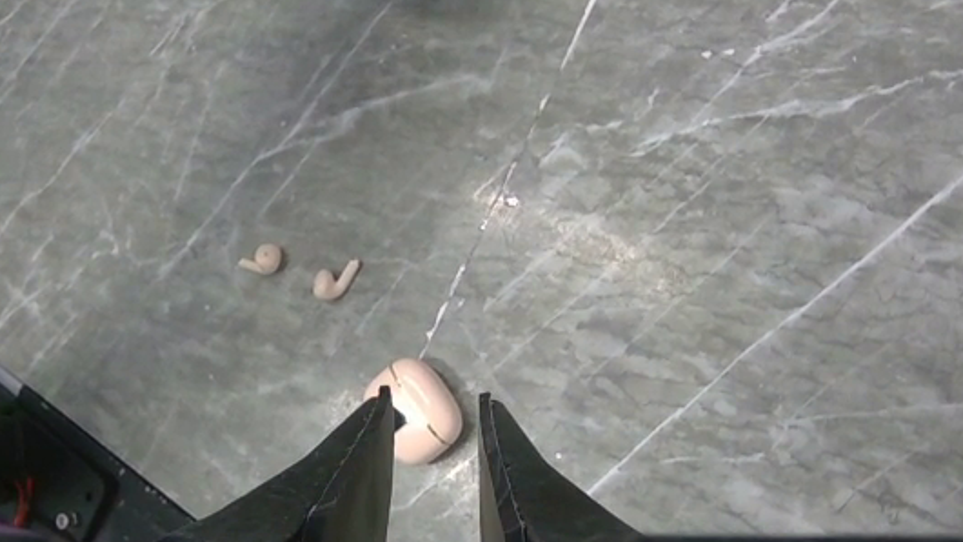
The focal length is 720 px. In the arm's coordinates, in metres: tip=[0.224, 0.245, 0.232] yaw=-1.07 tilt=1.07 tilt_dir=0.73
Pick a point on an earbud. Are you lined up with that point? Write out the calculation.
Earbud: at (329, 288)
Going straight down, the gripper lands at: (631, 425)
Offset right in the image ≈ -0.167 m
Offset up in the image ≈ 0.079 m
Image right, in the arm's axes = (cos(yaw), sin(yaw)) = (cos(-1.07), sin(-1.07)) = (0.480, -0.877)
Image up, in the arm's axes = (-sin(yaw), cos(yaw)) = (0.877, 0.480)
Move = offset right · image right + offset up · image up = -0.167 · (0.480, -0.877) + 0.079 · (0.877, 0.480) = (-0.011, 0.184) m
Target = tip + move = (0.224, 0.245) + (-0.011, 0.184) = (0.213, 0.429) m
Distance to move = √((-0.011)² + 0.184²) = 0.184 m
Lined up (within 0.02 m)? 0.184 ≥ 0.02, so no
